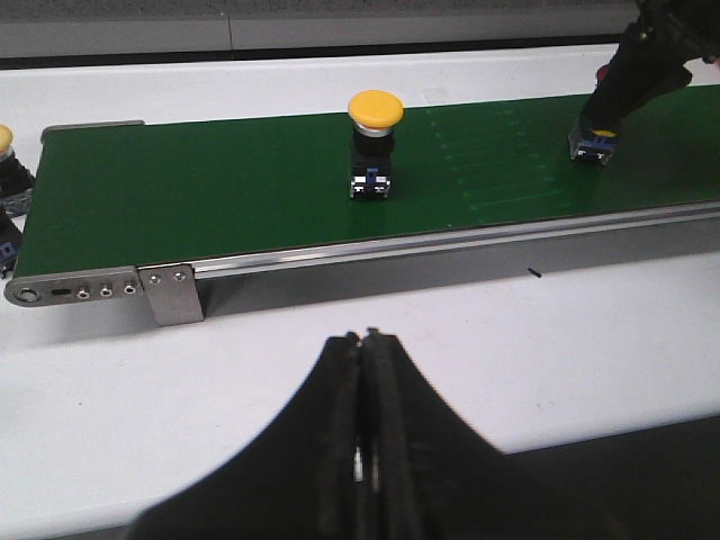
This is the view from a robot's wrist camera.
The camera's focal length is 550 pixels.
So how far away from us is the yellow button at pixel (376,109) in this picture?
36.3 centimetres

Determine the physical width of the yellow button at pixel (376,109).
3.7 centimetres

